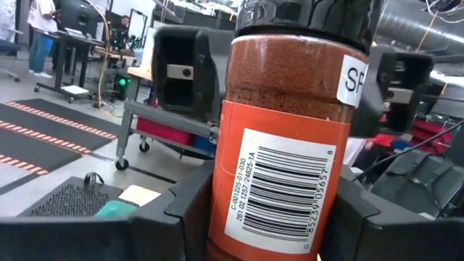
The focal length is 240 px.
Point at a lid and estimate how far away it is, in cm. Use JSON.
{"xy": [344, 19], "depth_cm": 6.3}
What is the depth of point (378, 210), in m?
0.06
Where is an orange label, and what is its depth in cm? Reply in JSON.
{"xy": [280, 148], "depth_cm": 6.5}
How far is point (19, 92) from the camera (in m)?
3.33
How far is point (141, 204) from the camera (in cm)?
63.0
